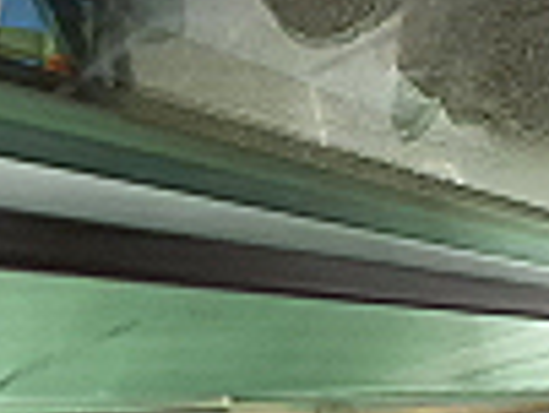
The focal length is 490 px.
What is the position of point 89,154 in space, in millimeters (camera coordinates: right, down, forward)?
(-53, -15, 139)

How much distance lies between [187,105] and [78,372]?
10.4 centimetres

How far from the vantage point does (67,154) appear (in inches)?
5.35

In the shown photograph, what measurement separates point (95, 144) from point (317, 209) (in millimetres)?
76

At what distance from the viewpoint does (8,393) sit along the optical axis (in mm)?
164

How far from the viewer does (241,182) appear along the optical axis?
16.0cm

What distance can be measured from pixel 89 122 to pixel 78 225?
31 millimetres

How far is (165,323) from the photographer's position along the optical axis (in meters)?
0.16

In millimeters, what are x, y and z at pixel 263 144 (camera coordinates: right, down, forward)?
(-4, -22, 175)

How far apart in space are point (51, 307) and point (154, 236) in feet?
0.12

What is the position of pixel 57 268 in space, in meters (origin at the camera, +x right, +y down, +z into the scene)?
(-0.062, 0.018, 0.137)

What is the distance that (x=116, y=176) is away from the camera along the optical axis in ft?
0.46

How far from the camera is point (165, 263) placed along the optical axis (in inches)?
6.01

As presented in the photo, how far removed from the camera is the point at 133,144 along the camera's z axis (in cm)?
14.4

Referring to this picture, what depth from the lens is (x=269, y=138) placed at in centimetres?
18.3

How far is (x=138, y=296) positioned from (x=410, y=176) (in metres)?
0.13

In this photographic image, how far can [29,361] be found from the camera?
0.16m

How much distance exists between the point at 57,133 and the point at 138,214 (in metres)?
0.03
